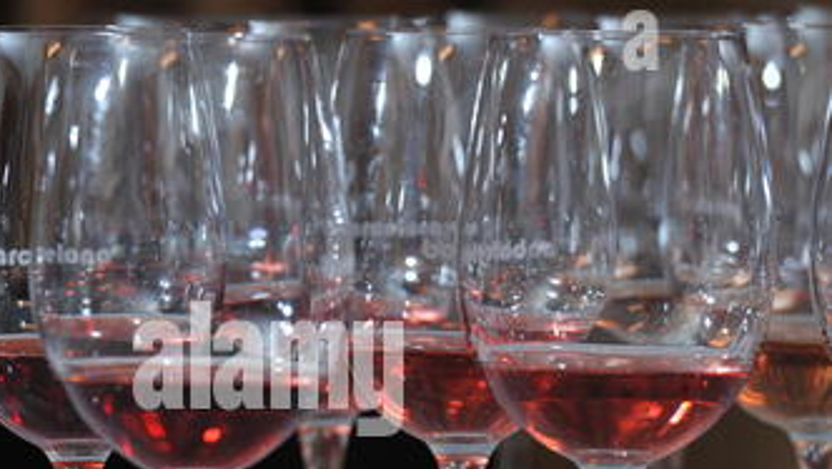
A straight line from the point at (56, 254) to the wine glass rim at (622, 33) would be 151mm long.
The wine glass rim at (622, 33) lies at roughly 908mm from the camera.
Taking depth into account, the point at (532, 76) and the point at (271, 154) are 73mm apart.
